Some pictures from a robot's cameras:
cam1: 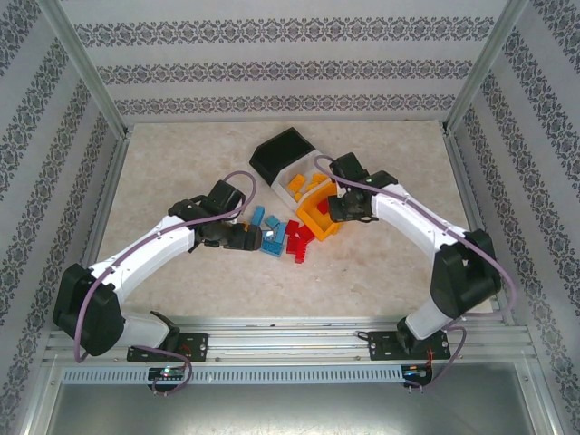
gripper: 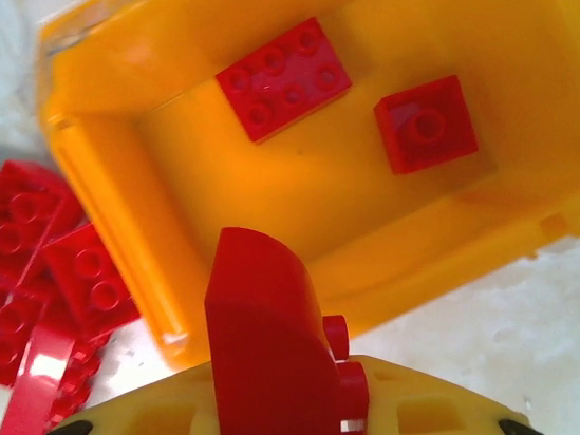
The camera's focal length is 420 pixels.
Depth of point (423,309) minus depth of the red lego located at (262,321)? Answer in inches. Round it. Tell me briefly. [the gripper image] About 5 in.
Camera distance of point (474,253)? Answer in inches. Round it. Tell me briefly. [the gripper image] Approximately 5 in.
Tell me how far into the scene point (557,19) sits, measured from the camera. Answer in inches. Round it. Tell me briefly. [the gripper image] Around 5 in.
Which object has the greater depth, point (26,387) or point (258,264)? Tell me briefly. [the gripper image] Point (26,387).
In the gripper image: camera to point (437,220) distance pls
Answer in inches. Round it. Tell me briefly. 7 in, roughly.
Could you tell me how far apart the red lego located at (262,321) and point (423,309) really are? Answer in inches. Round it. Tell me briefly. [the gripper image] The distance is about 6 in.
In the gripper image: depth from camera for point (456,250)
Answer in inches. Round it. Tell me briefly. It's 5 in away.
